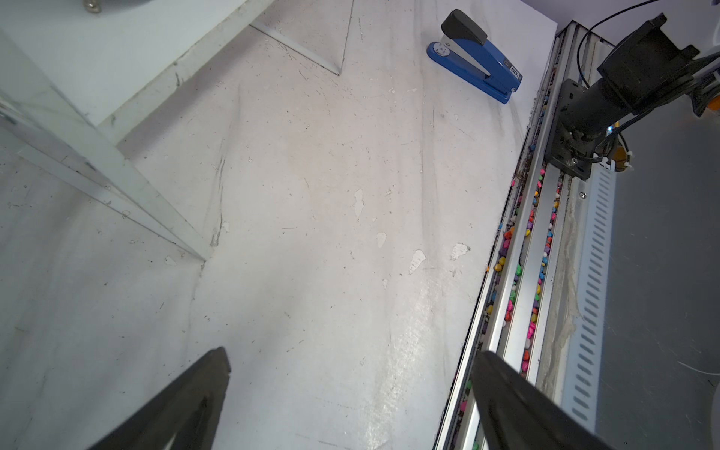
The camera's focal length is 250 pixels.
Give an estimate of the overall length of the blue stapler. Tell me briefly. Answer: Somewhere around 5.4 in.
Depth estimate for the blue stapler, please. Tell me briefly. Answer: 15.5 in or so.
